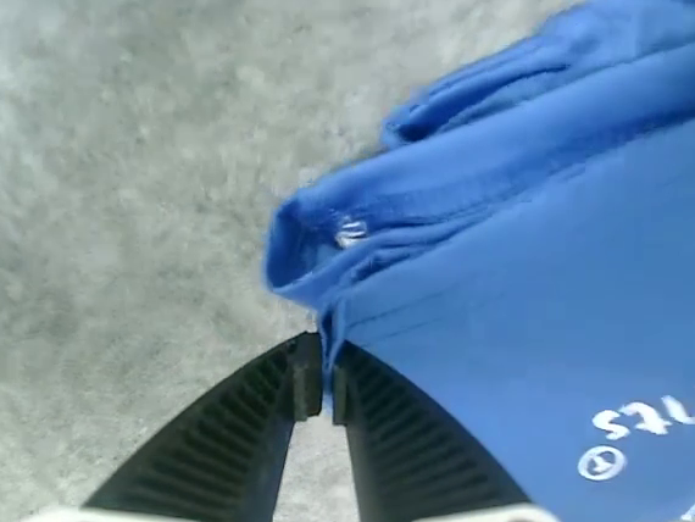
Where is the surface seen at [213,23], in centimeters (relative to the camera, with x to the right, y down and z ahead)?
(-2.9, -5.2, 12.2)

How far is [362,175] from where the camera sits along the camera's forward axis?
0.131 meters

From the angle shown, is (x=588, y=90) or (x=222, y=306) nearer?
(x=588, y=90)

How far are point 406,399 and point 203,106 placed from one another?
8.3cm

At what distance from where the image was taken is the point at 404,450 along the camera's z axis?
0.309 ft

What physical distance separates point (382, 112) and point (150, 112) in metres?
0.056

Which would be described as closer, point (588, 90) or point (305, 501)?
point (588, 90)

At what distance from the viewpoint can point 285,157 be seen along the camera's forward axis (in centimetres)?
13.9

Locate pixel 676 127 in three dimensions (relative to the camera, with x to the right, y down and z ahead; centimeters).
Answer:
(7.2, -2.9, 12.0)

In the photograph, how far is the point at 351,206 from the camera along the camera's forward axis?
0.134 metres

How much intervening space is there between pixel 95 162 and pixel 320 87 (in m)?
0.062

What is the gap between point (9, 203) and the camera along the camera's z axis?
0.150m

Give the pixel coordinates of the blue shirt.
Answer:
[548,273]

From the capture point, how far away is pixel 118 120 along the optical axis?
13.6 centimetres

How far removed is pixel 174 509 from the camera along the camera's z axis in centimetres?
8.0

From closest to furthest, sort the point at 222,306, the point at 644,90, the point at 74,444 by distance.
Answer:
the point at 644,90
the point at 222,306
the point at 74,444

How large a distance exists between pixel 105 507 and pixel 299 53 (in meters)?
0.096

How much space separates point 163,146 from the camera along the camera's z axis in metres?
0.139
